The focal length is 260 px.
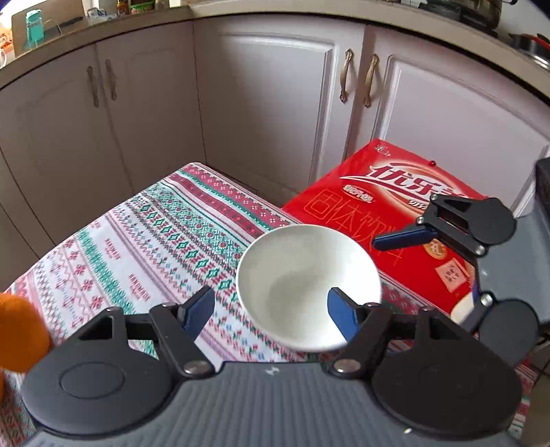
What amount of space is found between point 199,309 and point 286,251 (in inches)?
4.53

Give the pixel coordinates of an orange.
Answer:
(21, 334)

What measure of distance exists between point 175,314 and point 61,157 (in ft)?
2.667

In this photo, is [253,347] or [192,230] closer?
[253,347]

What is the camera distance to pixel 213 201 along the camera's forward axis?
0.321m

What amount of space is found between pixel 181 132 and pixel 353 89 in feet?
2.289

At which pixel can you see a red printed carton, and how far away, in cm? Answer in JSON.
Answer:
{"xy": [406, 199], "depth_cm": 35.6}

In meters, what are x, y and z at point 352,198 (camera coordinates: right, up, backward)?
(0.113, 0.045, -0.348)

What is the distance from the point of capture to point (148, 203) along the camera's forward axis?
1.025 feet

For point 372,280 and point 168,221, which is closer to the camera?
point 372,280

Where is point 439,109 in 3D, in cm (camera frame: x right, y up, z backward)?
(37.9, 27.5, -44.1)

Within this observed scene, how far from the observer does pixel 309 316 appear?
22.1cm

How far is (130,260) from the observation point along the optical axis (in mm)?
253

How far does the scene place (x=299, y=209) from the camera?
13.01 inches

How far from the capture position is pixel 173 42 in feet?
2.188

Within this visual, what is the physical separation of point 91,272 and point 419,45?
70.4 centimetres

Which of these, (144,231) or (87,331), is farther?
(144,231)

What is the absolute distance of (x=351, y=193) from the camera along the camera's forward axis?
35.6cm

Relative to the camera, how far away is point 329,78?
0.559 meters
